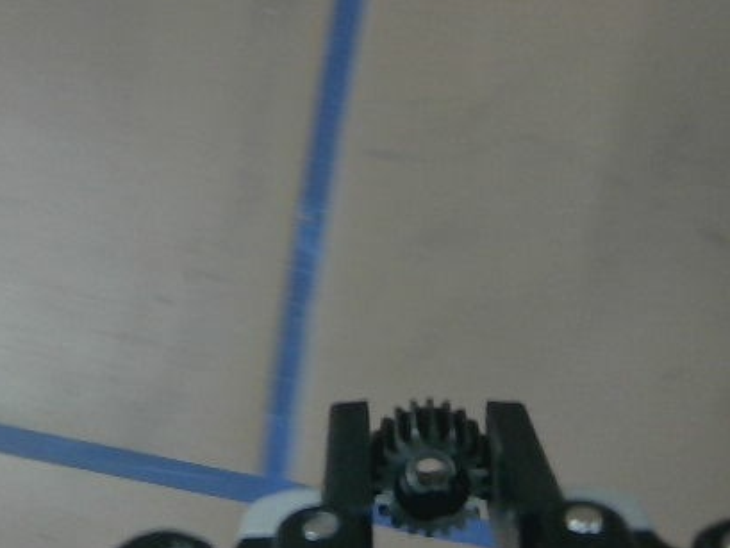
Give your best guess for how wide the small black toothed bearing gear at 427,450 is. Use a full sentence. The small black toothed bearing gear at 427,450 is roughly 0.7 in across.
